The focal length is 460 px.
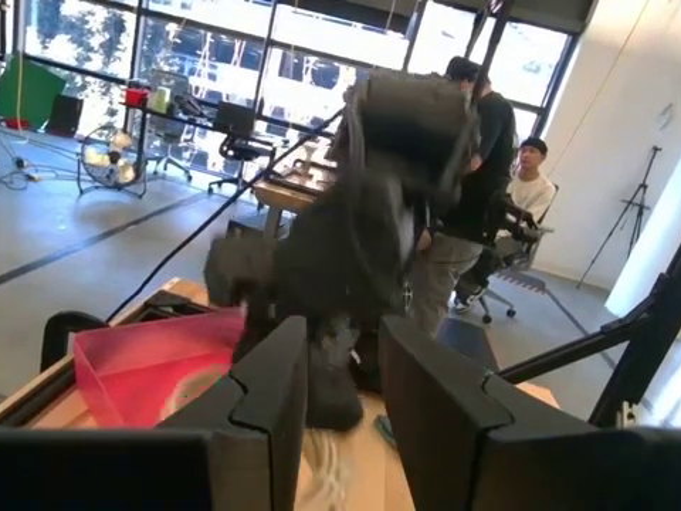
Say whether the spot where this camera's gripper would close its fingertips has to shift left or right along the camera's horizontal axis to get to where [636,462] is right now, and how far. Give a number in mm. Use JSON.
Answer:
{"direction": "right", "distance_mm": 22}

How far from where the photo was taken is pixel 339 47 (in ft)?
14.546

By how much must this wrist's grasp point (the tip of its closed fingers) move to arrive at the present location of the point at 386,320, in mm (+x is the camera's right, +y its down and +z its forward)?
(9, -6, -6)

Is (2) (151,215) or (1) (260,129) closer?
(2) (151,215)

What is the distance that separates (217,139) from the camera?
466.4 cm

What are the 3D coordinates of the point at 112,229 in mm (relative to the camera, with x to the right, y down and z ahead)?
(-1727, -199, 3351)

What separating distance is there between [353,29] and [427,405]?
190.42 inches

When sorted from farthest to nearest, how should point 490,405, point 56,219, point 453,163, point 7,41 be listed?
point 7,41 > point 56,219 > point 453,163 > point 490,405

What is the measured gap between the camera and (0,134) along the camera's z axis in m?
4.517

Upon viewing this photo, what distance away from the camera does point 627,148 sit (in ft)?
14.258

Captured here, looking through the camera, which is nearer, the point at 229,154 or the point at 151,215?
the point at 151,215

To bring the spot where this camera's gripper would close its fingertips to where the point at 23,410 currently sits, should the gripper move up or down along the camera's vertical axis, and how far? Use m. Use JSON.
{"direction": "down", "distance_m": 0.151}

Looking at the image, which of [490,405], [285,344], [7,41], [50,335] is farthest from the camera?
[7,41]

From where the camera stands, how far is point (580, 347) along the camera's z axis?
2.222ft

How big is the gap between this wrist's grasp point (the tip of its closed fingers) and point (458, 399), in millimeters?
45

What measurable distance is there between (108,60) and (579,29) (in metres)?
4.416

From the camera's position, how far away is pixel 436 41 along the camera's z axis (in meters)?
4.454

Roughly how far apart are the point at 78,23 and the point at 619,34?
16.346 ft

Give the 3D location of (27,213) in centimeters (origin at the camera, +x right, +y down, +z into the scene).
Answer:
(-231.2, -31.0, 320.4)

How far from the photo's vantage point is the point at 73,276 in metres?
2.571

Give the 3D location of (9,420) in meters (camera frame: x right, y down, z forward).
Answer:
(-0.353, 0.176, 0.456)

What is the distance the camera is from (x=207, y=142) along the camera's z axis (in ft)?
15.379

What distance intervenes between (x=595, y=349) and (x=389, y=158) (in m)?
0.550

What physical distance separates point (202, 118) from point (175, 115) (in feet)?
0.875

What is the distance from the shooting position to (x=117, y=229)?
337.7 cm

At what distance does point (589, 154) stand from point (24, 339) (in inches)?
182.96

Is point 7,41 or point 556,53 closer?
point 7,41
